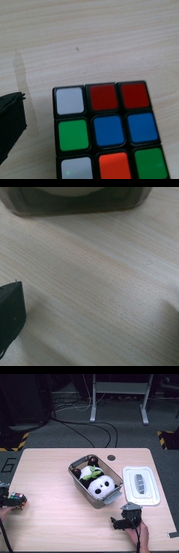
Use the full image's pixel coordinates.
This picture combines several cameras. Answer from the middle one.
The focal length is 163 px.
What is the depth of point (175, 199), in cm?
14.4
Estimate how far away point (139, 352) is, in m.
0.089
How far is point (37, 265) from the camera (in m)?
0.113
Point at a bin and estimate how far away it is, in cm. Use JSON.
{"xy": [76, 204], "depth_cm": 12.4}
